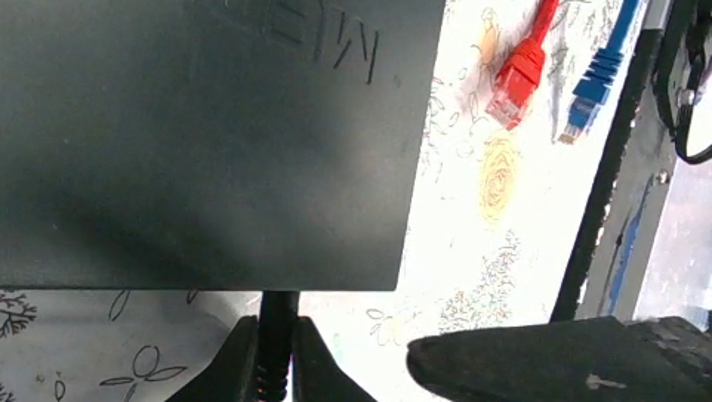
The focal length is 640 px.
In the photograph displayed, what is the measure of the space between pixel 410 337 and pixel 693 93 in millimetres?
354

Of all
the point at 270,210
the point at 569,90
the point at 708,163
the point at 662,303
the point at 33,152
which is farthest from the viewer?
the point at 708,163

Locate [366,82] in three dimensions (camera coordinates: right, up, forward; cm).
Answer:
(0.2, 2.4, 13.1)

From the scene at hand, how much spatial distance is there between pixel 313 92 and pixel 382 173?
0.029 metres

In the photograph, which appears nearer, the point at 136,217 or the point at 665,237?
the point at 136,217

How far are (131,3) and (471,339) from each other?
10.3 centimetres

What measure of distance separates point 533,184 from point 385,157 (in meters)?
0.162

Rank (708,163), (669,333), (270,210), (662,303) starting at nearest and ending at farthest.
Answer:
(270,210)
(669,333)
(662,303)
(708,163)

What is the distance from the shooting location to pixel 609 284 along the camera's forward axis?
0.411 metres

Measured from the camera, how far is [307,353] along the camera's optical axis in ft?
0.374

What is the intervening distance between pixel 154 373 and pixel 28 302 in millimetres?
34

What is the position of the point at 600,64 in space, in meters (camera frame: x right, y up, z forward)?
(0.103, 0.058, 0.288)

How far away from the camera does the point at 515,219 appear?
0.907ft

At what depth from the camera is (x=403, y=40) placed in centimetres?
14.0

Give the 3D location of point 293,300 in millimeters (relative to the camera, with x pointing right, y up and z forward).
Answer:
(-14, -22, 136)

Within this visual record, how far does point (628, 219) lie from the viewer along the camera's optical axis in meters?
0.420

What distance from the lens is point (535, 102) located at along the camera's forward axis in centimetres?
27.7

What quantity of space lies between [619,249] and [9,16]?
400 millimetres

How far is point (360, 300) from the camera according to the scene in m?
0.188

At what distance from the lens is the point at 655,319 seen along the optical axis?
0.541 feet

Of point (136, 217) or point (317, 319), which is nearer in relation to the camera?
point (136, 217)

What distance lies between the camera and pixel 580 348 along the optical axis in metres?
0.149

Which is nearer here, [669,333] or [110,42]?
[110,42]
